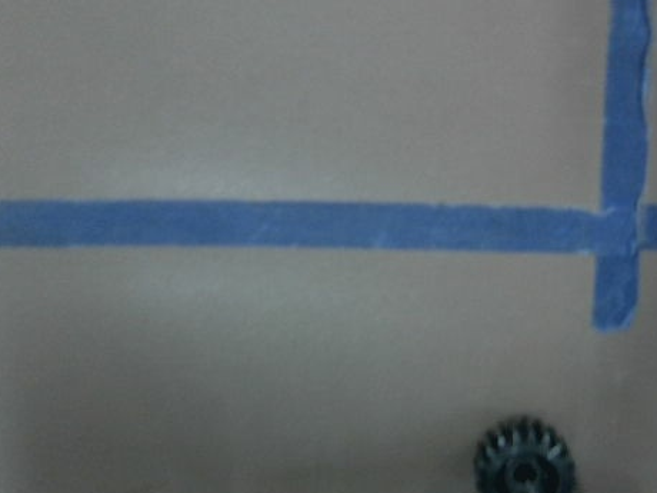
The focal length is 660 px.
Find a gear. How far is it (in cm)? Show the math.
Pixel: (524, 465)
Edge pixels: (477, 490), (571, 458)
Span in the image = sqrt((571 - 477)^2 + (490 - 458)^2) = 99 px
Actual span: about 2.2 cm
Distance = focal length * actual span / span in the image = 660 * 2.2 / 99 = 14.7 cm
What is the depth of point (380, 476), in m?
0.153
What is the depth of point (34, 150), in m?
0.144
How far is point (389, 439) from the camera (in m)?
0.152
